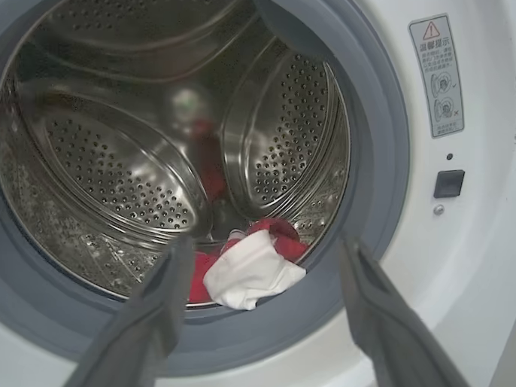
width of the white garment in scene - 0.061 m.
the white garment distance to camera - 0.371 m.
